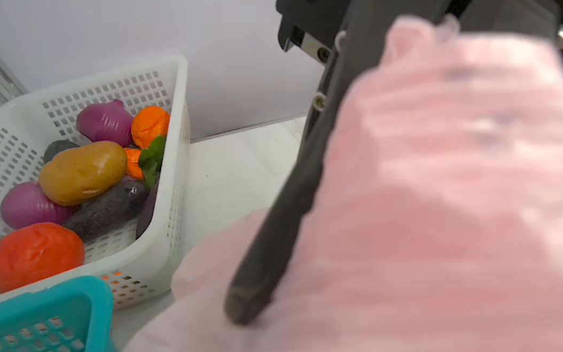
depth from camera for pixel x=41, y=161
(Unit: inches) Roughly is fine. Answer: 23 inches
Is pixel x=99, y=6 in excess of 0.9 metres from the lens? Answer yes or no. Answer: no
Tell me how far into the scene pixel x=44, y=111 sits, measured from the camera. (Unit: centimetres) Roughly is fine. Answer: 59 centimetres
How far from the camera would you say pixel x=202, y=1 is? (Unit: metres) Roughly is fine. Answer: 0.51 metres
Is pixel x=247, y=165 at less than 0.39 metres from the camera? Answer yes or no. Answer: no
